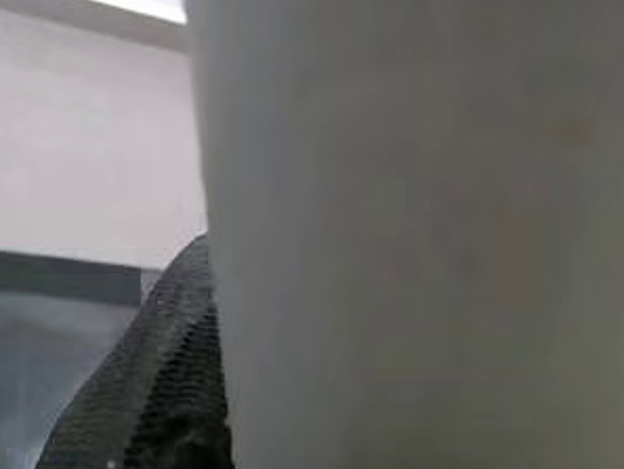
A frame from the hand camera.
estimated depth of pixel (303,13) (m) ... 0.048
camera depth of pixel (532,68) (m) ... 0.046
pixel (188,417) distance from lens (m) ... 0.064
